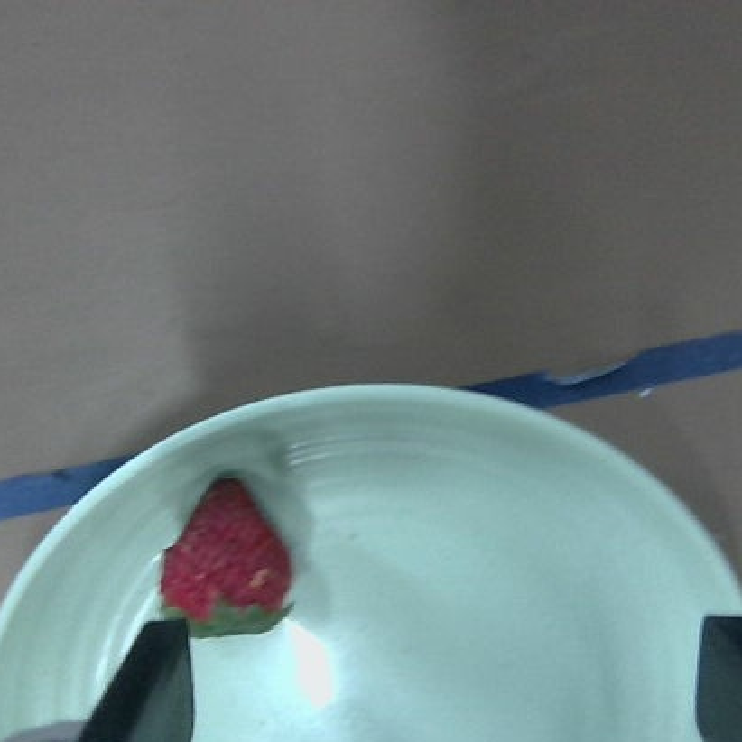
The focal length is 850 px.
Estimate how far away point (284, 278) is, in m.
0.199
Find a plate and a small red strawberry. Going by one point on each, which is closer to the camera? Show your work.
Plate: at (470, 694), depth ≈ 22.6 cm
Small red strawberry: at (226, 578), depth ≈ 19.1 cm
Compare the depths: 19.1 < 22.6
Closer: small red strawberry
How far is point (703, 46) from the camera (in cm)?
18.7
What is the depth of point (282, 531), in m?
0.207
